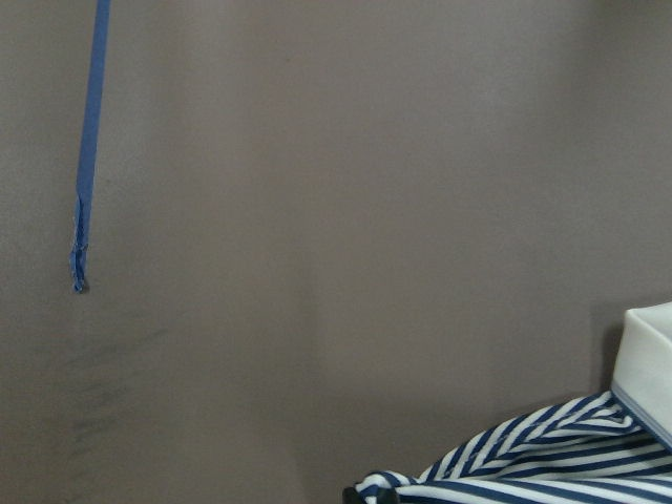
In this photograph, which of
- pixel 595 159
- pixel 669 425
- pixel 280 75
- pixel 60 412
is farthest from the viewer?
pixel 280 75

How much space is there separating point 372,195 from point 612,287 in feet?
0.430

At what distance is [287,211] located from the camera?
266 mm

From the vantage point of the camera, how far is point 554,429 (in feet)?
0.723

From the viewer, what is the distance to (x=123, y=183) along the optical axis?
10.84 inches

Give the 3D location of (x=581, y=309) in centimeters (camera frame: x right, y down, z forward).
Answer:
(12.2, 2.7, 24.3)

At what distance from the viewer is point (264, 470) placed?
0.226 metres

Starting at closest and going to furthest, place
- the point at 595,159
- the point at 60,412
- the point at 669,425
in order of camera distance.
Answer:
the point at 669,425 → the point at 60,412 → the point at 595,159

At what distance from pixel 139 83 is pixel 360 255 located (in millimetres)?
173

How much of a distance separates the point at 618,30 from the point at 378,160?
0.171 m

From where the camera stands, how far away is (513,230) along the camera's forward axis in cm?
25.8

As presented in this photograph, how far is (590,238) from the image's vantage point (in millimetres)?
255

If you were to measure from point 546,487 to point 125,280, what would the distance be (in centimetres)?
21.7

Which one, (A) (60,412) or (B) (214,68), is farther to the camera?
(B) (214,68)

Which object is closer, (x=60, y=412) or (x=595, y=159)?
(x=60, y=412)

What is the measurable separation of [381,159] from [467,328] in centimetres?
10.3

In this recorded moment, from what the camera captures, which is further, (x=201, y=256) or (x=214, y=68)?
(x=214, y=68)

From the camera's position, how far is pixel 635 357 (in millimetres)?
223

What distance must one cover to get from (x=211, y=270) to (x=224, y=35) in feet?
0.503

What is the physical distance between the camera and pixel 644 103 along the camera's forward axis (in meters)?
0.279

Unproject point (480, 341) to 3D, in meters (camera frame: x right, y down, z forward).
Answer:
(0.071, 0.043, 0.240)

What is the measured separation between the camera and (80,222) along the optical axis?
269 mm

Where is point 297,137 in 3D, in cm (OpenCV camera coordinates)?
(-2.2, -6.8, 28.0)
